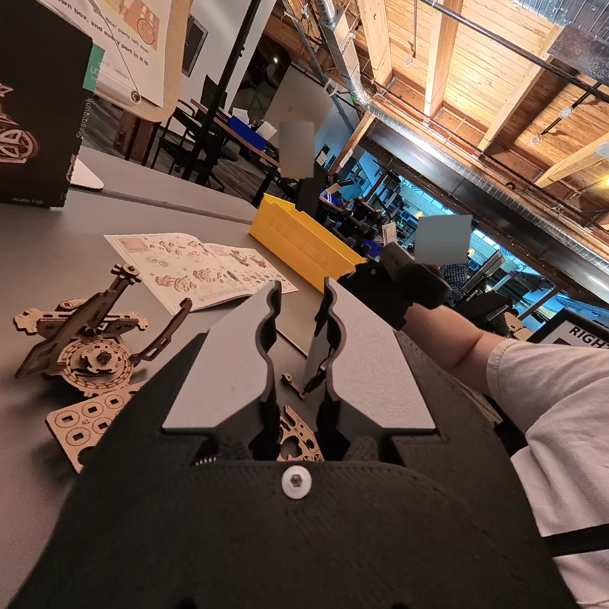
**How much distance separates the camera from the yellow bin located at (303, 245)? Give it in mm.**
approximately 598 mm

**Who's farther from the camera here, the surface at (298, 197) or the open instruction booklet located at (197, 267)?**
the surface at (298, 197)

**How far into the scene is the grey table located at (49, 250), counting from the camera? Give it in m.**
approximately 0.241 m

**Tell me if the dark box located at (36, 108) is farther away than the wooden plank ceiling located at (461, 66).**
no

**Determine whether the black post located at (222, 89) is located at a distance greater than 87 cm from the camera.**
yes

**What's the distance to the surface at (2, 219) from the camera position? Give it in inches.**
approximately 9.3 in

